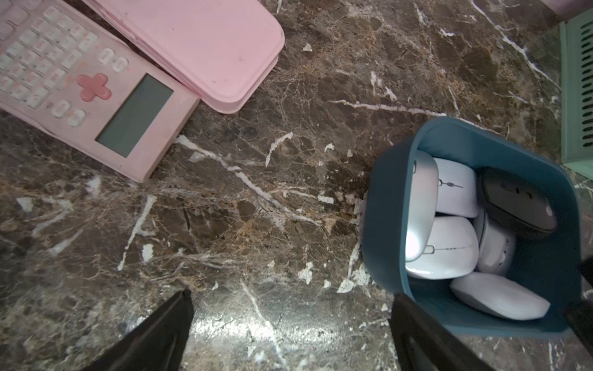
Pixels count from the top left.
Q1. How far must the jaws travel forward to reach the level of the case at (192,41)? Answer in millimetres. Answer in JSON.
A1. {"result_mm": 124}

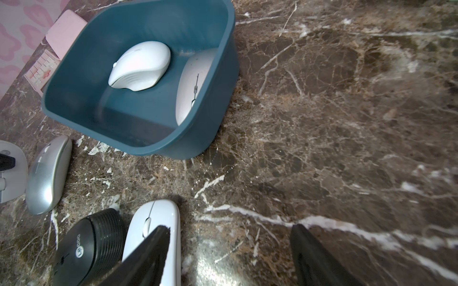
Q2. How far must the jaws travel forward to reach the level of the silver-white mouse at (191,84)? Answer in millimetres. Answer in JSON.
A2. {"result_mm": 127}

